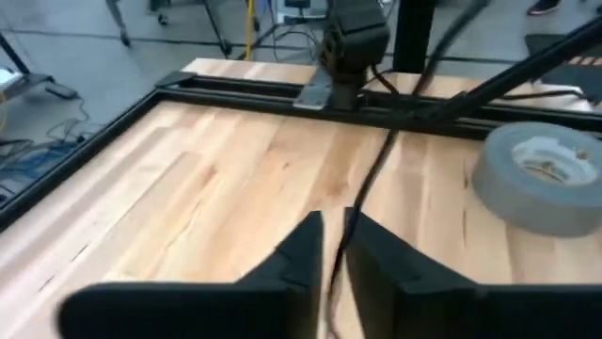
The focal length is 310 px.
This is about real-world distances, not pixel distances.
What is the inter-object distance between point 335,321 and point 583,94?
533 mm

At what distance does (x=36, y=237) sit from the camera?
1.230ft

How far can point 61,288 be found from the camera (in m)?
0.322

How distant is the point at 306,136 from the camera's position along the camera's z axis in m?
0.476

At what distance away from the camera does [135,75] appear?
2.456 metres

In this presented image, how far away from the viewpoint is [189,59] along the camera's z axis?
2602mm

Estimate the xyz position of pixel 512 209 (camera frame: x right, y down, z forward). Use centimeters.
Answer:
(22.3, 4.0, 32.3)

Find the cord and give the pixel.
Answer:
[362, 192]

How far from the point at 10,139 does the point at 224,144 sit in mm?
2261

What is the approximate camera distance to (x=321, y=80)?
53.8 cm

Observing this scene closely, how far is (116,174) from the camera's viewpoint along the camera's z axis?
0.449 meters

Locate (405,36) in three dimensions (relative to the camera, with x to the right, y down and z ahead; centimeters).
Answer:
(26.4, -35.0, 78.0)

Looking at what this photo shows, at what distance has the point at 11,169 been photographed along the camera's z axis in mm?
1705

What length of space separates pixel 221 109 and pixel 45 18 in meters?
4.495

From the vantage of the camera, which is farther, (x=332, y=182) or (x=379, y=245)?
(x=332, y=182)

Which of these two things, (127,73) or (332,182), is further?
(127,73)

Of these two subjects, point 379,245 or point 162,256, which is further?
point 162,256

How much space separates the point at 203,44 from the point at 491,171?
2956 mm
